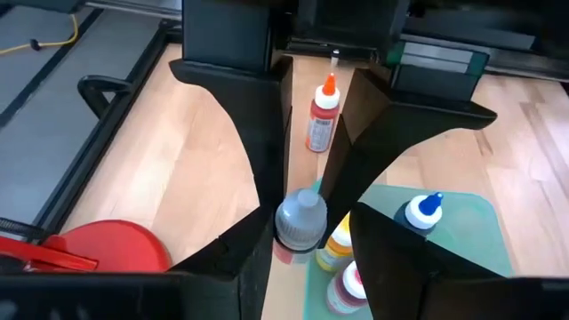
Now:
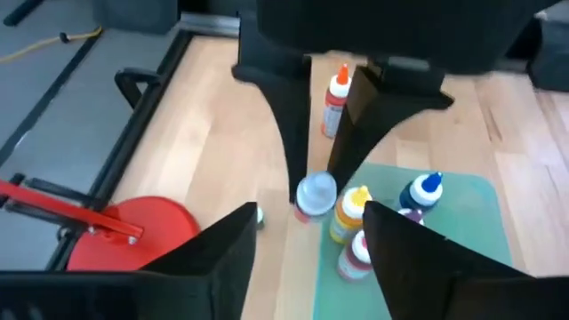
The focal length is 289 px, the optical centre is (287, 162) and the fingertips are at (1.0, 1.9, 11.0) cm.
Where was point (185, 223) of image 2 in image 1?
[151, 252]
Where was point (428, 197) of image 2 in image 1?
[426, 220]
